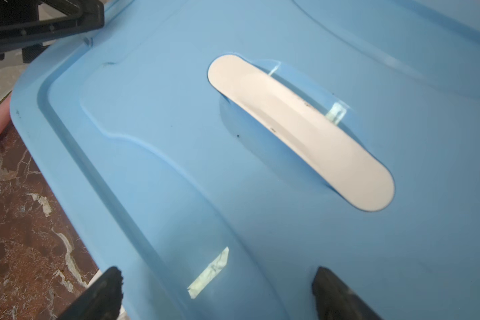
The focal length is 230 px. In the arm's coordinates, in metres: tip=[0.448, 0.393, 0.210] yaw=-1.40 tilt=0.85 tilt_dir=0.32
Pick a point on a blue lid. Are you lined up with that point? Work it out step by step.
Blue lid: at (175, 182)
Going straight down, the gripper lands at: (217, 273)
Error right in the image: about -0.022 m
Error up in the image: about 0.041 m
Image right, in the arm's axes = (cos(yaw), sin(yaw)) = (cos(-1.40), sin(-1.40)) = (0.170, -0.985)
Image up, in the arm's axes = (-sin(yaw), cos(yaw)) = (0.985, 0.170)
Move = error right * image right + error up * image up = -0.022 * (0.170, -0.985) + 0.041 * (0.985, 0.170) = (0.037, 0.029) m
Goal = tip + move = (0.448, 0.393) + (0.037, 0.029) = (0.485, 0.422) m
Distance to move = sqrt(0.037^2 + 0.029^2) = 0.047 m
Lined up (within 0.02 m)? 0.047 >= 0.02, so no
